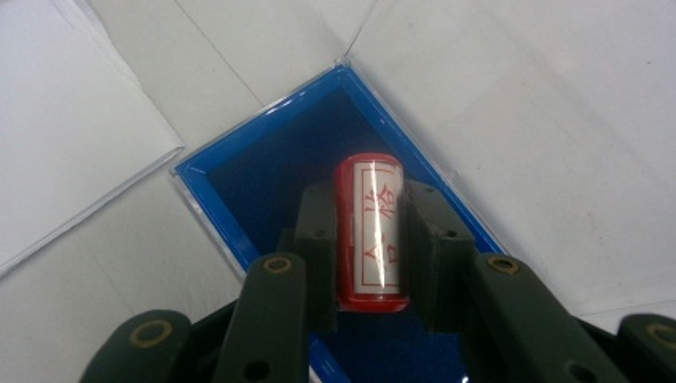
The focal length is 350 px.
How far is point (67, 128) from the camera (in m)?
0.144
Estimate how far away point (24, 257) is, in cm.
13.0
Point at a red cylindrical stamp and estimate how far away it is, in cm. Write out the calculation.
Location: (369, 173)
Endpoints: (368, 153), (373, 311)
Apparent span = √((373 - 368)² + (311 - 153)²) = 158 px
Real span ≈ 4.2 cm
Depth = focal length × real span / apparent span = 350 × 4.2 / 158 = 9.3 cm
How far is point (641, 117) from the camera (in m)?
0.176
